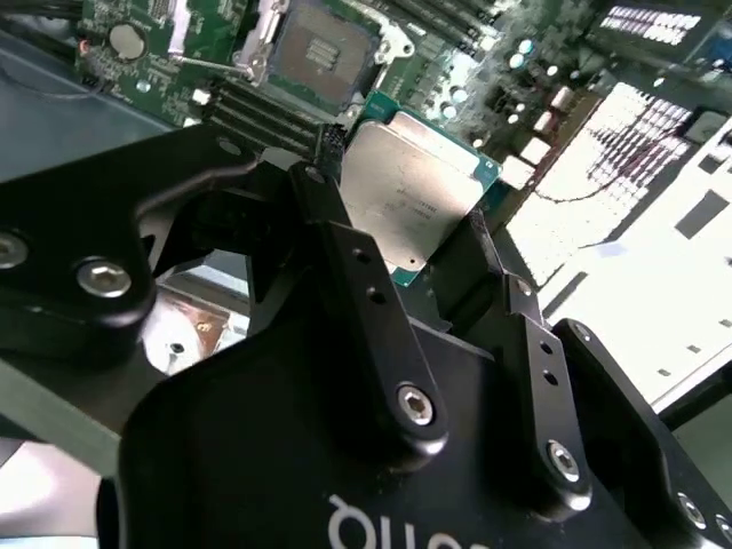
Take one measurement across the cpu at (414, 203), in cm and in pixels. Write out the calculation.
Real size ~ 4.3 cm
Opposite edges: (342, 161), (455, 227)
Apparent size = sqrt((455 - 342)**2 + (227 - 161)**2) = 131 px
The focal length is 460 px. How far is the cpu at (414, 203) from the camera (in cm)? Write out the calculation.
Depth = focal length * real size / apparent size = 460 * 4.3 / 131 = 15.1 cm
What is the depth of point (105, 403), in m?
0.061
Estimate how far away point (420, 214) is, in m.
0.148
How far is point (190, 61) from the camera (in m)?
0.288
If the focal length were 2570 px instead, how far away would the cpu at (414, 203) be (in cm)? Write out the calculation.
Depth = focal length * real size / apparent size = 2570 * 4.3 / 131 = 84.4 cm
